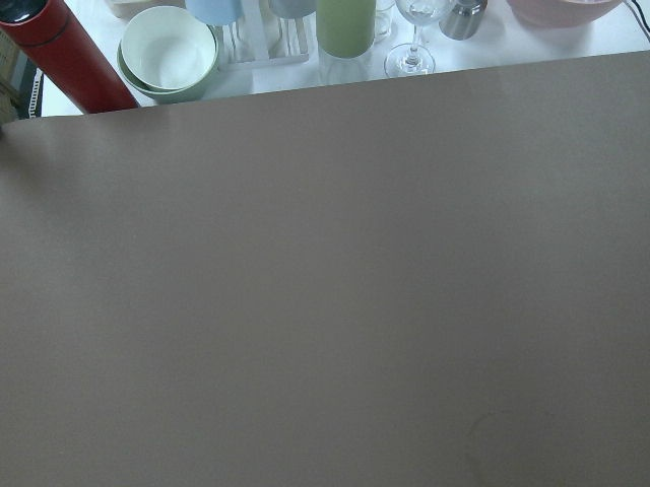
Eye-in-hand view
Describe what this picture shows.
A mostly bare grey surface fills the view, with bowls, a red bottle-like cylinder, a stemmed glass, cutlery and other kitchen items on a white surface along the top edge.
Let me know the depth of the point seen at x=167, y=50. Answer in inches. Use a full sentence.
Measured from the camera, the point seen at x=167, y=50 is 24.7 in away.
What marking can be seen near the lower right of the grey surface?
There is a faint curved mark, like part of a ring.
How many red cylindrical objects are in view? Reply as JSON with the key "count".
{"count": 1}
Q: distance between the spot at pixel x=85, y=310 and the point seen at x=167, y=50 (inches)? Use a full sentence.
The 3D distance between the spot at pixel x=85, y=310 and the point seen at x=167, y=50 comes to 14.2 in.
